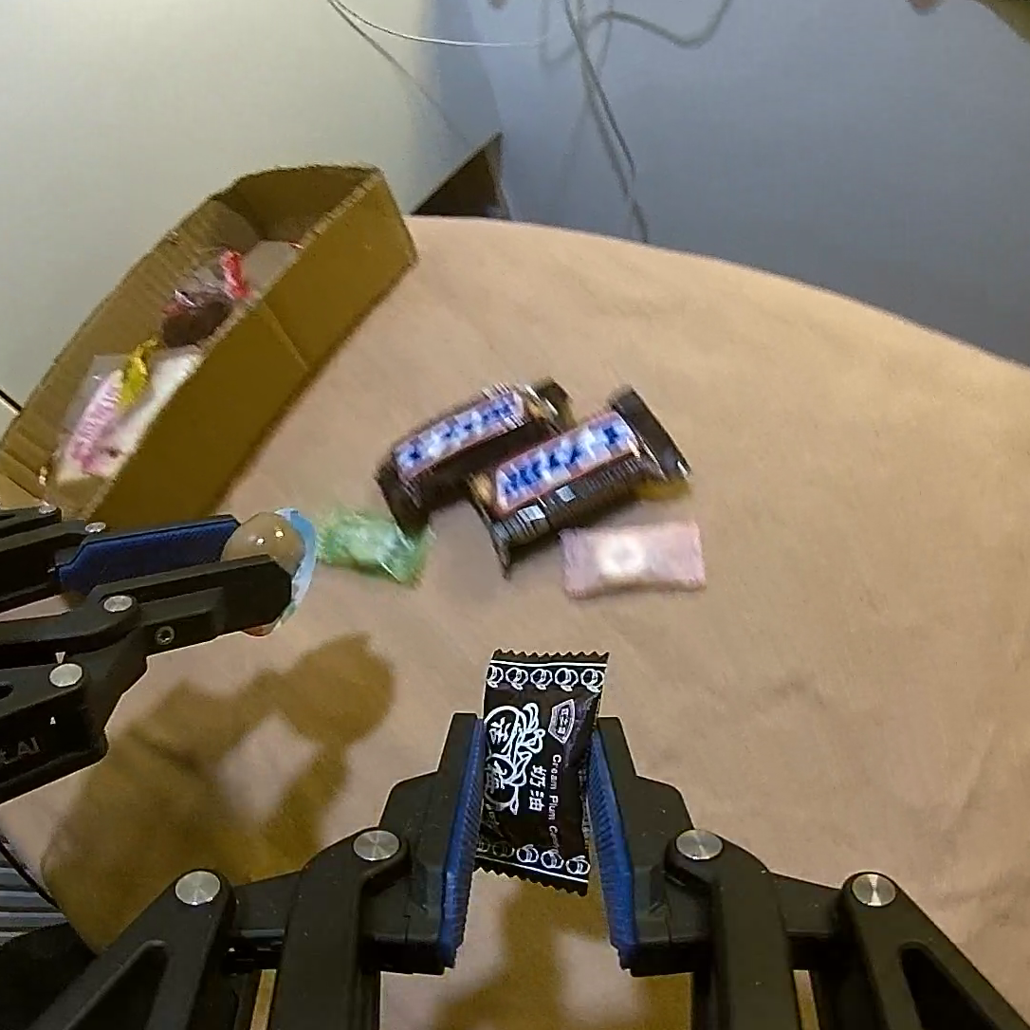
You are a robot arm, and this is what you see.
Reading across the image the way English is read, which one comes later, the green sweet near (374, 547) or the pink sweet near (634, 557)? the pink sweet
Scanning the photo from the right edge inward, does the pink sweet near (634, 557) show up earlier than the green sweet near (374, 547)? yes
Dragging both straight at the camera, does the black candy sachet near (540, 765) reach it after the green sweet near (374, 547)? no
